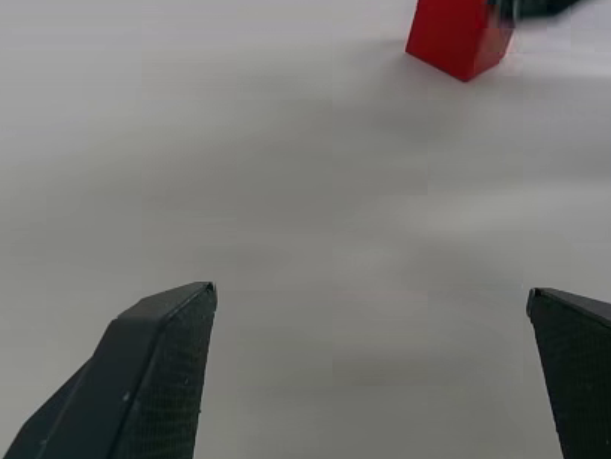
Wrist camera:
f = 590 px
checking depth order, the red cube at (461, 15) or pixel (555, 315) nearer the camera?
A: pixel (555, 315)
B: the red cube at (461, 15)

A

So how far away from us is pixel (519, 57) in this picture?
A: 16.7cm
B: 25.6cm

B

Guess how far pixel (473, 61) is from the lens.
A: 34.8cm
B: 23.4cm

B

Looking at this photo, what's the depth of pixel (458, 43)?
A: 45.7cm
B: 6.4cm
C: 23.7cm
D: 12.3cm

C

